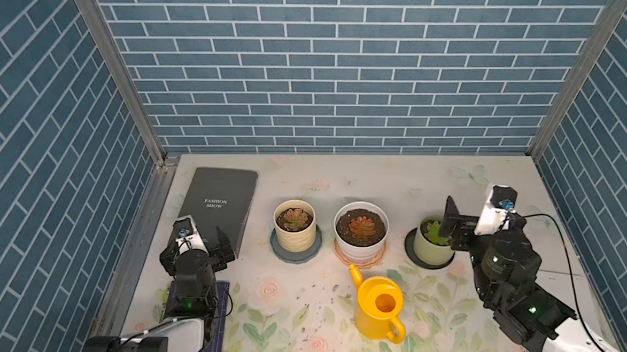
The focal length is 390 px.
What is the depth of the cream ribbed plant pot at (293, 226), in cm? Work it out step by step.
Opposite edges: (293, 200), (293, 253)
Actual size ≈ 13.4 cm
Size in the image = 253 - 200 = 53 px
Distance = focal length × actual size / size in the image = 390 × 13.4 / 53 = 98.6 cm
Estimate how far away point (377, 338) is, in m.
0.870
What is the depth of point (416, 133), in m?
1.214
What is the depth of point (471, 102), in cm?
112.7
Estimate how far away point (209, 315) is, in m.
0.688
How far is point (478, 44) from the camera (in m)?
0.992
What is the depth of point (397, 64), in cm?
103.1
